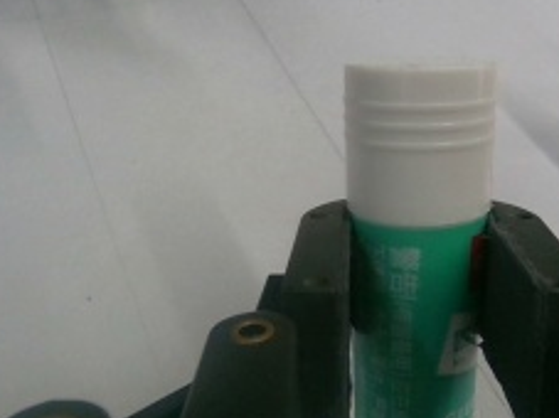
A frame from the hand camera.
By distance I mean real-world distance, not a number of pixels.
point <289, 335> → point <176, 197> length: 0.145 m
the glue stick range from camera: 0.087 m
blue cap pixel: No blue cap in view
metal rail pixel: Not in the image
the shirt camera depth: Not in this picture
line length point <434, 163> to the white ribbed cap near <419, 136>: 0.005 m
